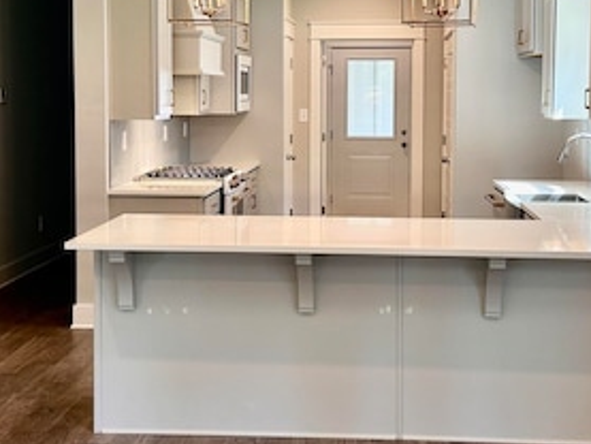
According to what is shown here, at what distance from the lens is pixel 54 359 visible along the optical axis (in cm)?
451

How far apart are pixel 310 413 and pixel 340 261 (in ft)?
2.13

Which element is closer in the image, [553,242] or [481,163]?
[553,242]

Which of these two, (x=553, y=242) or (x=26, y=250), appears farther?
(x=26, y=250)

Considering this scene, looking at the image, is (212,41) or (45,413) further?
(212,41)

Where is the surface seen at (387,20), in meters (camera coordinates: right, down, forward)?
(0.85, -1.87, 7.40)

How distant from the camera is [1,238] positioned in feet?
20.1

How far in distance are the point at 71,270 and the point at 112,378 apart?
3457mm

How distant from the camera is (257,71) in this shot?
6815 millimetres

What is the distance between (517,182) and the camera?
568 centimetres

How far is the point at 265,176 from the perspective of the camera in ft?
22.8

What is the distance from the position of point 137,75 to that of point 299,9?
2.92 m

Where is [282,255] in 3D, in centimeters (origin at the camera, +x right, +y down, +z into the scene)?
(-5, 13, 332)

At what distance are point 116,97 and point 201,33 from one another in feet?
2.73

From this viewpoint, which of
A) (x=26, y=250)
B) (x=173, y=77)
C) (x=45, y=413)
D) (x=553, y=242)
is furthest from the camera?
(x=26, y=250)

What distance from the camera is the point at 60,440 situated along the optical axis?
3.46 metres

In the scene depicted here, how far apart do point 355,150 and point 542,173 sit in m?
2.00

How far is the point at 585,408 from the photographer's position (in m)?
3.37

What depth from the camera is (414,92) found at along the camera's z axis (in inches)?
297

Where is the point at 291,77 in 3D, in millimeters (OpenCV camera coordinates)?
(-38, -1301, 7260)

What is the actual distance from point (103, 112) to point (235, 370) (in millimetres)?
2109

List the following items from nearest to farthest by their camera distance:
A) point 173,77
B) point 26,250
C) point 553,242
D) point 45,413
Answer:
point 553,242
point 45,413
point 173,77
point 26,250

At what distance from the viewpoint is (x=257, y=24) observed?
6826 millimetres
